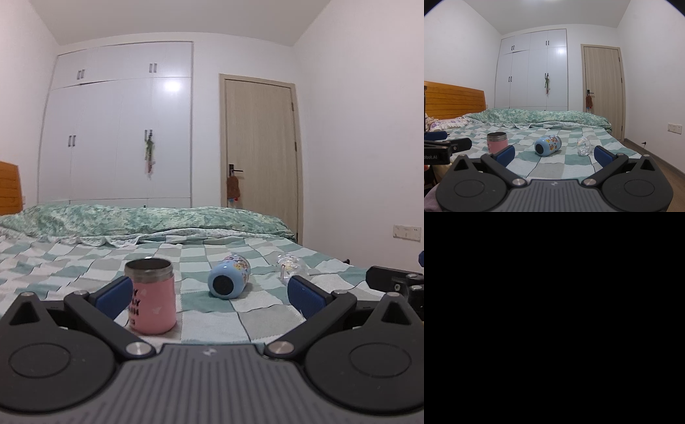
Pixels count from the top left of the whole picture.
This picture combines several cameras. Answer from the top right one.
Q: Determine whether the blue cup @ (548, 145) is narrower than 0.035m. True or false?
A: false
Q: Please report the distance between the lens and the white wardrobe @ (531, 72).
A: 2.44m
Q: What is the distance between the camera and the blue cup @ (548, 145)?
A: 0.48m
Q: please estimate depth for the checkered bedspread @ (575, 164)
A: 0.40m
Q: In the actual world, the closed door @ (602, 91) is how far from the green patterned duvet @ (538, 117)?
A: 1.58m
